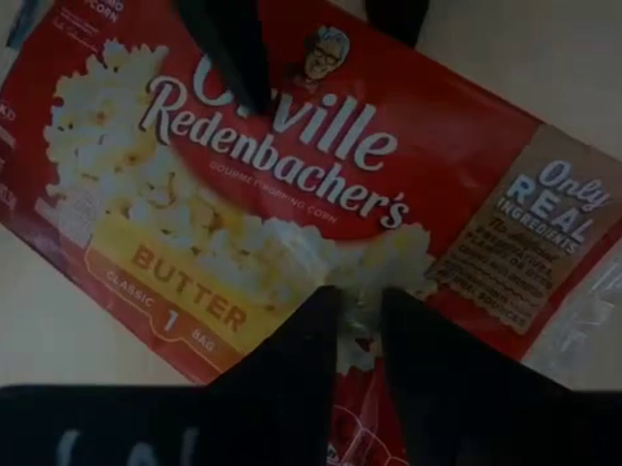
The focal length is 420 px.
The surface at (51, 75) is how far from the camera? It's roughly 0.114 metres from the lens.
What distance is there between the surface at (559, 171) and the surface at (182, 321)? approx 0.093 metres
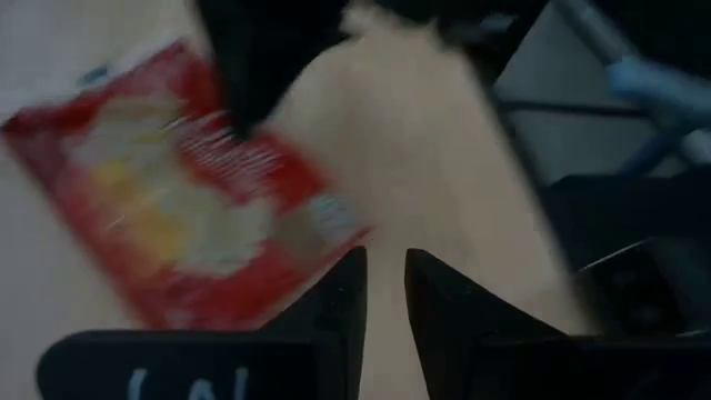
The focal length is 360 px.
The surface at (324, 171) is how far from the camera? It's roughly 0.195 metres from the lens.
What distance is there between the surface at (519, 195) and the surface at (517, 237)? approx 0.031 metres
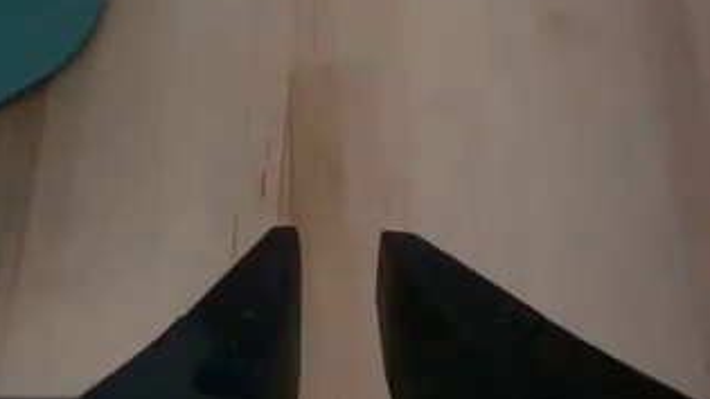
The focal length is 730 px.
The surface at (201, 240) is how far from the camera? It's roughly 0.260 metres from the lens.
What distance is there between the surface at (34, 46) and the surface at (702, 352)? approx 0.255 metres
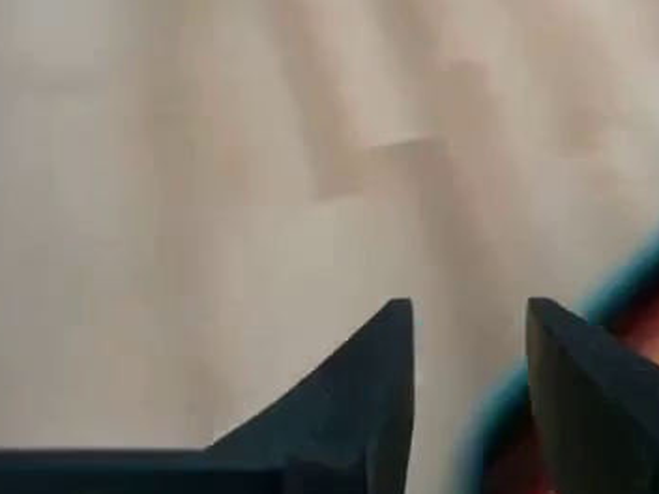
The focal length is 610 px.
The surface at (12, 253) is how far from the camera? It's roughly 0.324 metres from the lens.
What distance is there between the surface at (336, 412) and the surface at (12, 253)? approx 0.303 metres
